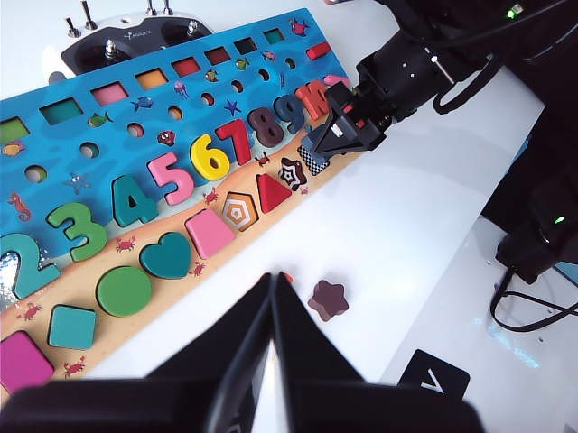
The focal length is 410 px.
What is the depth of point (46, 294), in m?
0.265
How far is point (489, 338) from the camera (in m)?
0.455
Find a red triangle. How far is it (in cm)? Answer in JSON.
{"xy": [274, 193], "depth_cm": 40.3}
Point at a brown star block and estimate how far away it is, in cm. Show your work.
Position in the image: (328, 301)
Edge pixels: (315, 285), (343, 312)
Size in pixels = √((343 − 315)² + (312 − 285)²) = 39 px
True size ≈ 3.4 cm
Distance from the camera = focal length × true size ÷ size in pixels = 410 × 3.4 ÷ 39 = 35.7 cm
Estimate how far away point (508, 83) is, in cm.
81.1
